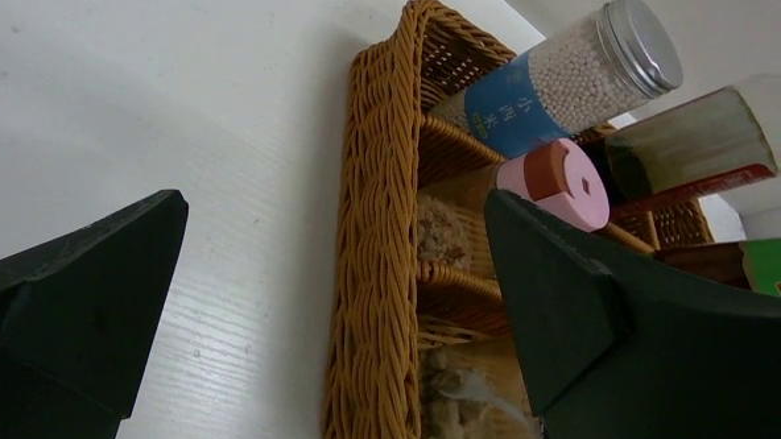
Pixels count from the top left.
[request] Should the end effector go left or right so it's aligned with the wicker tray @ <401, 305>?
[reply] right
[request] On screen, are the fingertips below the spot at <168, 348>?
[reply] no
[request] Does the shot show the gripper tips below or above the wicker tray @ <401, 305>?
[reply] above
